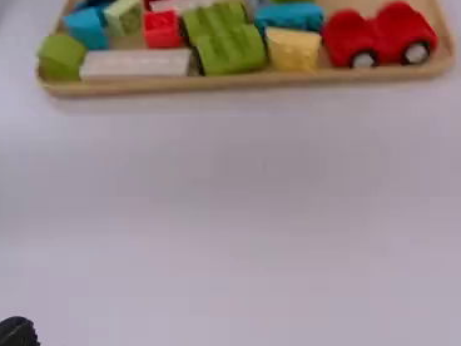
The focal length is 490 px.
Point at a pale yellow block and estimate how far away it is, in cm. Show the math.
Position in the image: (292, 47)
Edge pixels: (268, 49), (318, 49)
Size in the image = 318 - 268 = 50 px
Physical size ~ 4.4 cm
Distance from the camera = focal length * physical size / size in the image = 490 * 4.4 / 50 = 43.1 cm
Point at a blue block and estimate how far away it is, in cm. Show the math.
Position in the image: (82, 24)
Edge pixels: (78, 12), (92, 49)
Size in the image = sqrt((92 - 78)**2 + (49 - 12)**2) = 40 px
Physical size ~ 3.8 cm
Distance from the camera = focal length * physical size / size in the image = 490 * 3.8 / 40 = 46.5 cm
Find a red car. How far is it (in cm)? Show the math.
Position in the image: (396, 38)
Edge pixels: (323, 37), (433, 31)
Size in the image = sqrt((433 - 323)**2 + (37 - 31)**2) = 110 px
Physical size ~ 9.4 cm
Distance from the camera = focal length * physical size / size in the image = 490 * 9.4 / 110 = 41.9 cm
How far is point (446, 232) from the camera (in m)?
0.33
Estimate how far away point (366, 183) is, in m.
0.36
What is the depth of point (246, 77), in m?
0.42
